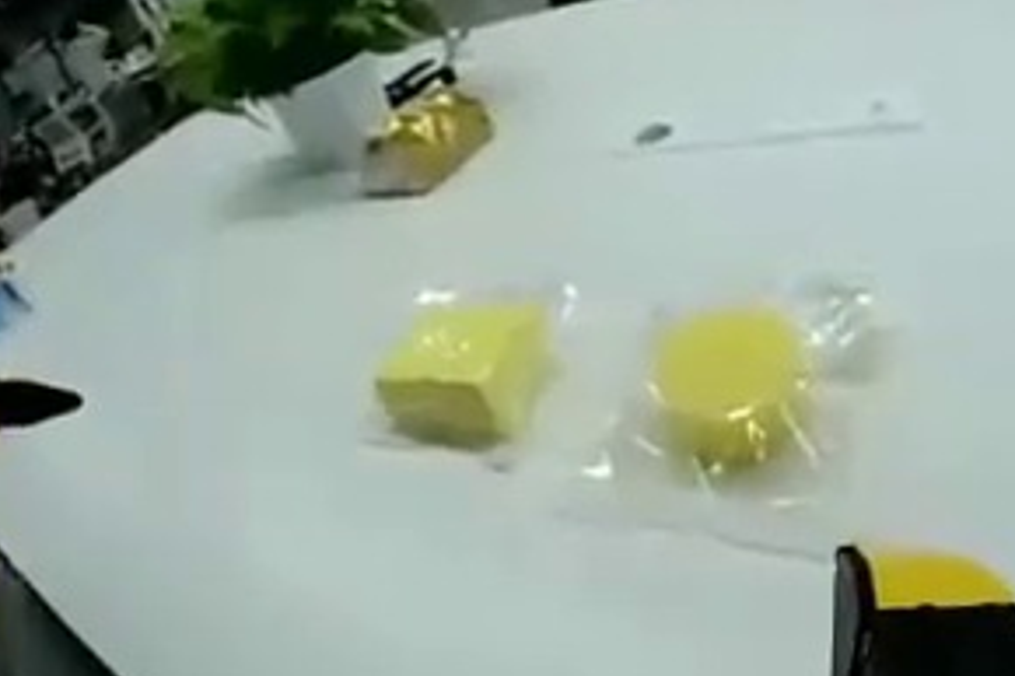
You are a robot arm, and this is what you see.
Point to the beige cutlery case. Not found.
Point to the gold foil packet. [428, 134]
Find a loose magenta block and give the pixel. Not in view.
